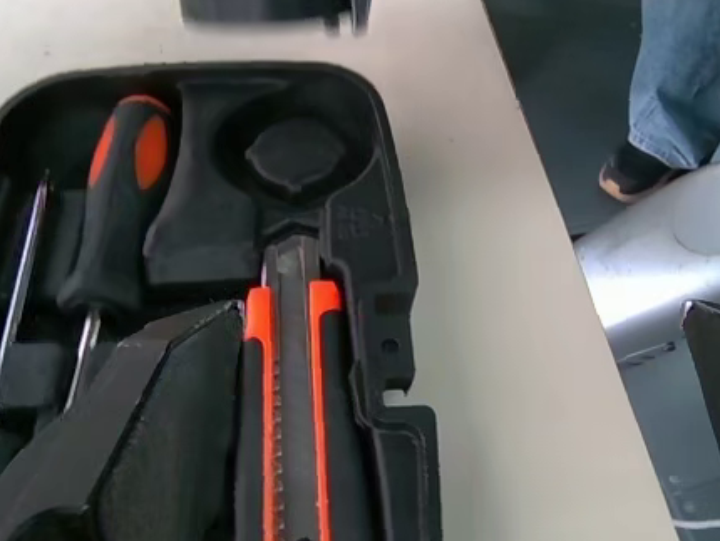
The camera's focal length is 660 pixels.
Can you measure the spot at pixel (151,536) to the spot at pixel (29,493)? (Unit: mm) Just the number. 14
Say the depth of the spot at pixel (511,283). (Unit: mm) Just the number. 225
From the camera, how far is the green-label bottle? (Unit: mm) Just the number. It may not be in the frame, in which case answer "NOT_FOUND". NOT_FOUND
Depth estimate for the orange-black utility knife, please. (Unit: mm) Just the number. It may not be in the frame, in which case answer "NOT_FOUND". 173
